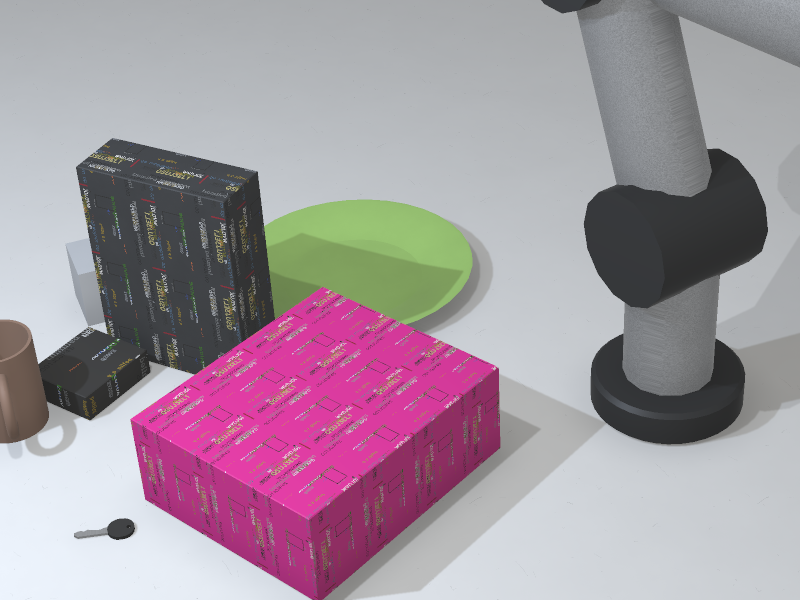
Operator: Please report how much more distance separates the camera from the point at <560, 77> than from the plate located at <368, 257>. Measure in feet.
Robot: It's 1.0 ft deeper.
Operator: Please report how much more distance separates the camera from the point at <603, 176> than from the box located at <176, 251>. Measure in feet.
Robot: It's 1.1 ft deeper.
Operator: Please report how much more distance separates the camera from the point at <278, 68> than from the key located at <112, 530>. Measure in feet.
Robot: It's 2.3 ft deeper.
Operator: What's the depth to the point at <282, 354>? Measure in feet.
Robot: Depth: 4.8 ft.
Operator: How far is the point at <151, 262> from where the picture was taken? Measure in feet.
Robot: I'd say 5.1 ft.
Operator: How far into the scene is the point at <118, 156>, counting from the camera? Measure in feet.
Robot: I'd estimate 5.0 ft.
